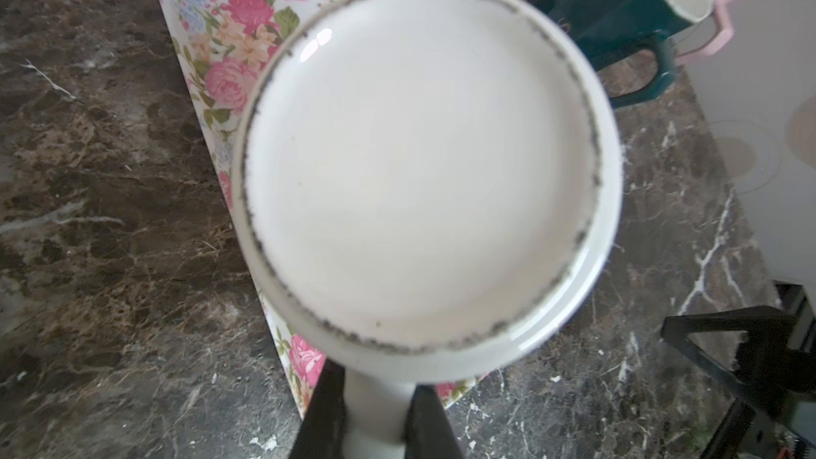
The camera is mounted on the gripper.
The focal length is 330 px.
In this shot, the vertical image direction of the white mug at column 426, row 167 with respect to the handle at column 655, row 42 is down.
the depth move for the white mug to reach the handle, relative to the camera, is farther
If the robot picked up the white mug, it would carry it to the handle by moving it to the right in the frame.
